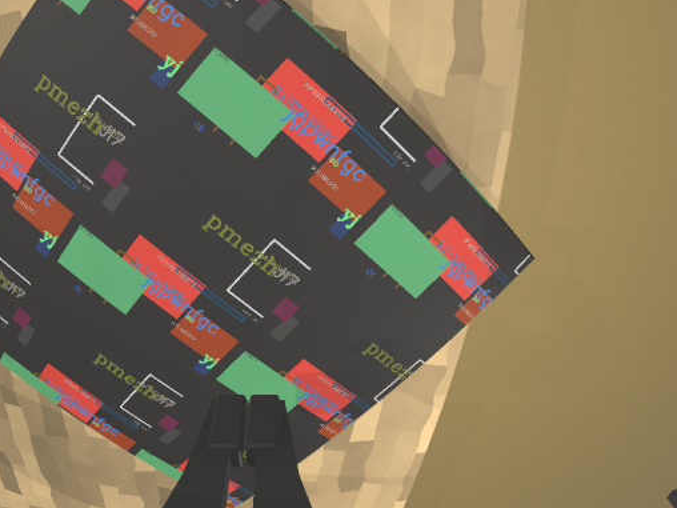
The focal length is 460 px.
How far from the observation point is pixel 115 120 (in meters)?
0.14

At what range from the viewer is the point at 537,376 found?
134.2 cm

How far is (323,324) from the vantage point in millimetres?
173

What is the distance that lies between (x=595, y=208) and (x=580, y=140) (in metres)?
0.20

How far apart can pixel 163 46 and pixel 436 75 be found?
0.13m

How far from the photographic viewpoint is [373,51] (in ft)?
0.63

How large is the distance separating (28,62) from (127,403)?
0.478 feet

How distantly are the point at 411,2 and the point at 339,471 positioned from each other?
0.28 m

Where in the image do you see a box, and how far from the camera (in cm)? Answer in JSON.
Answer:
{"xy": [199, 206], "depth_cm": 15.0}

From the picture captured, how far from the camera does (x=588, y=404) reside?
1.44 metres

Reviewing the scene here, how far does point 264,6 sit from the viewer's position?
12.8 centimetres

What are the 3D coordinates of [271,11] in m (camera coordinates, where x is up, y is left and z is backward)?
(0.077, 0.020, -0.129)

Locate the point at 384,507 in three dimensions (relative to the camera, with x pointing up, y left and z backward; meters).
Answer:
(-0.192, -0.039, -0.311)

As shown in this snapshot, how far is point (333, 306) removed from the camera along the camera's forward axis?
170mm

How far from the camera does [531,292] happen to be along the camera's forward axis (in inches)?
47.82
